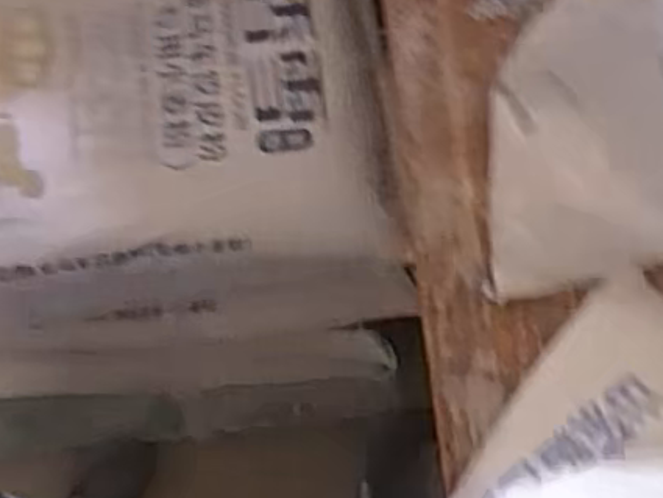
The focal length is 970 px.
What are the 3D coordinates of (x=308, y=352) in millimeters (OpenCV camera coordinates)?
(-32, 138, 1308)

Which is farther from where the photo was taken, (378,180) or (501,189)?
(378,180)

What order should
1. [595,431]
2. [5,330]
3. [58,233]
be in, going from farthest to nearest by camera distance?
[5,330]
[58,233]
[595,431]

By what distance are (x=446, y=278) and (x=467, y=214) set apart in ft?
0.230

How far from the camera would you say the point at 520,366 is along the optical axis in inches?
33.07

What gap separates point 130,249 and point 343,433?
58.1cm

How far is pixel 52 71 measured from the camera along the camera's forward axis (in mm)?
1016

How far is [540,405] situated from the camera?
820 mm

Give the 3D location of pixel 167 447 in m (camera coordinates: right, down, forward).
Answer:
(-0.252, 0.305, 1.489)

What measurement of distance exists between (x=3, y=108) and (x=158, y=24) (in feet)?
0.612

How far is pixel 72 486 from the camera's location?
1.466 meters

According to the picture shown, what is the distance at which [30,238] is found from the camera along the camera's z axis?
0.998 m

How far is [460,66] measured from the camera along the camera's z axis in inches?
36.33

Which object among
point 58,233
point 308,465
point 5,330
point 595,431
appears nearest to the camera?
point 595,431

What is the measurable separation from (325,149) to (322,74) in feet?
0.264

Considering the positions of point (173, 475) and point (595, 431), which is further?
point (173, 475)

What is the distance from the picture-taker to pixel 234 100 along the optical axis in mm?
1006

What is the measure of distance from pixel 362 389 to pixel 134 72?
63.5cm

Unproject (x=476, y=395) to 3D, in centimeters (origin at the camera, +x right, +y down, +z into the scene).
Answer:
(12.4, 12.5, 84.2)

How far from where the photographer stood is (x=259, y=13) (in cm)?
102.7

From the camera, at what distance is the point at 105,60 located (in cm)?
103.5

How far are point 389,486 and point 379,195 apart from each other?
57.3cm

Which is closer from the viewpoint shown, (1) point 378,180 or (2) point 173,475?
(1) point 378,180
